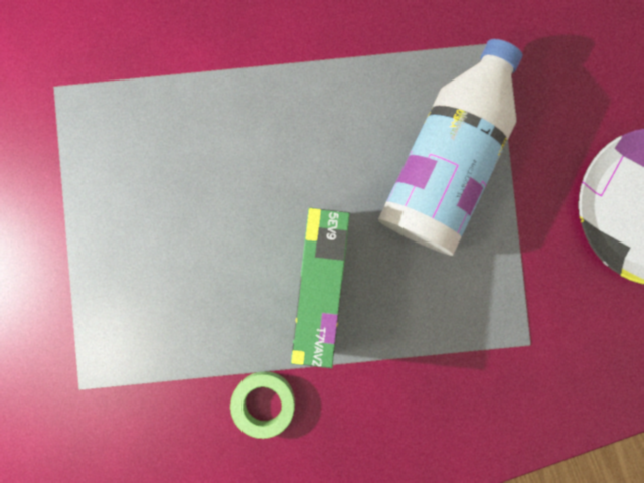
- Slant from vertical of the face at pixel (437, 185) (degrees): 81
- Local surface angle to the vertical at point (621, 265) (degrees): 59
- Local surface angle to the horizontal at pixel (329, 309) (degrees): 0
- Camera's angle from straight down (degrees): 2
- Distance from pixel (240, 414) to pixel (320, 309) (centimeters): 12.9
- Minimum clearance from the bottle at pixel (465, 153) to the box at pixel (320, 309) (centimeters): 2.4
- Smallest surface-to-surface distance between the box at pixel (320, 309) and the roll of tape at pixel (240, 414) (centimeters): 2.5
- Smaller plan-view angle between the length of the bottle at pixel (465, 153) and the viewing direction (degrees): 29
